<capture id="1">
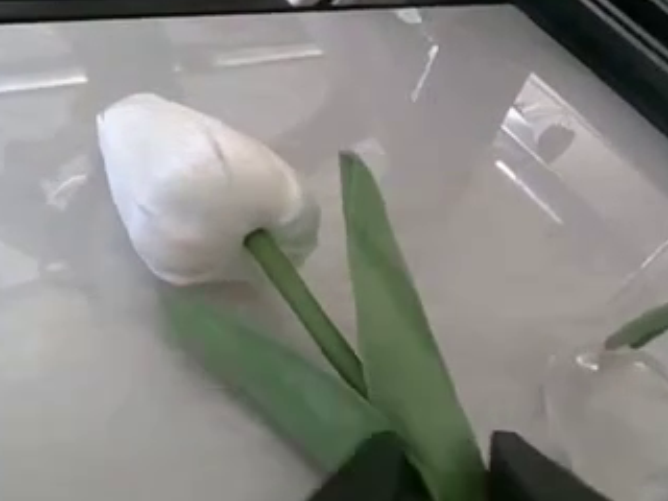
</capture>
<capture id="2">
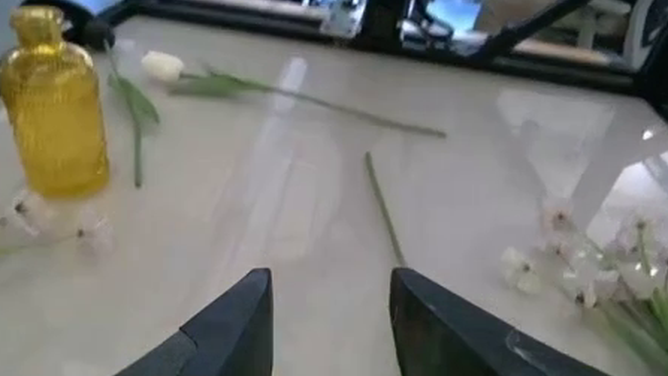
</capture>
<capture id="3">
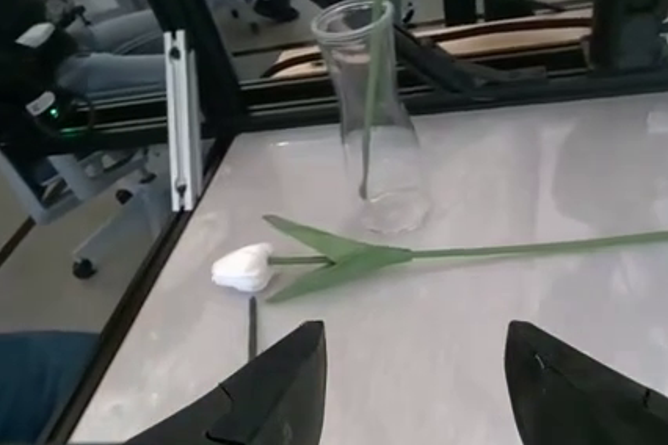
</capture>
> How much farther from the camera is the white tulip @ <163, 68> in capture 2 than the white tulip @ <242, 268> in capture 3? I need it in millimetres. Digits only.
181
